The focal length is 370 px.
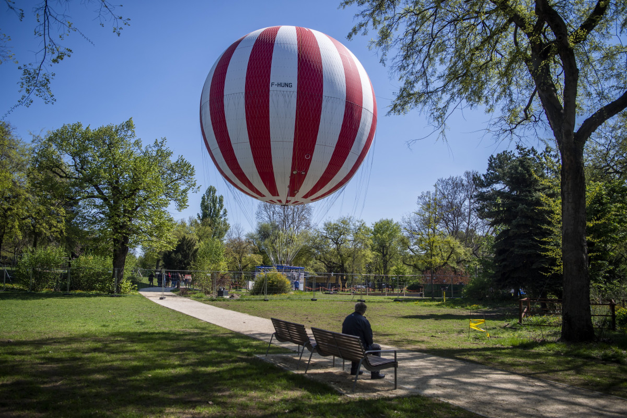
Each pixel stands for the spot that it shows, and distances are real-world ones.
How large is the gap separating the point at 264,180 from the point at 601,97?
1125cm

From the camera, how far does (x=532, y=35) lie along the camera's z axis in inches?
409

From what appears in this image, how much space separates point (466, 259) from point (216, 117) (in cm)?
3454

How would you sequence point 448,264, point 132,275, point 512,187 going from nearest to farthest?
1. point 512,187
2. point 132,275
3. point 448,264

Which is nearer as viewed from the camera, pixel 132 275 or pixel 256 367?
pixel 256 367

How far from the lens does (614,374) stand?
6754 millimetres

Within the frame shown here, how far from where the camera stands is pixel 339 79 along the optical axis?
13156mm

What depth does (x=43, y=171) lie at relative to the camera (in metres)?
26.6

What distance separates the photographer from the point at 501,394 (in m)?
5.53

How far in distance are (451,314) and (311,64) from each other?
560 inches

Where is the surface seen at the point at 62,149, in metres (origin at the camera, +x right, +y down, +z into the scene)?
(-17.44, -4.15, 25.36)

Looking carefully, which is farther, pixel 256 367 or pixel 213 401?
pixel 256 367

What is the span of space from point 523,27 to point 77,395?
43.1ft

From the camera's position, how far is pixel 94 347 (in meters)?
7.69

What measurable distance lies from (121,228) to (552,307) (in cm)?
2600

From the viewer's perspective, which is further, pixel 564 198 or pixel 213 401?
pixel 564 198

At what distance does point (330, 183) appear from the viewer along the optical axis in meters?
15.1

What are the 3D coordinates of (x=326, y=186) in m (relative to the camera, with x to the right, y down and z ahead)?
(0.53, -0.94, 15.15)

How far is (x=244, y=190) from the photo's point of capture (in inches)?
610

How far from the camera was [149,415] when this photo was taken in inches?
164

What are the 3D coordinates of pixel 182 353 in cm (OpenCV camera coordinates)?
(-267, 295, 742)

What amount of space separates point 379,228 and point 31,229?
44.8 metres

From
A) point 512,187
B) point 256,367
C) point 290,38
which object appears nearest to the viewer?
point 256,367
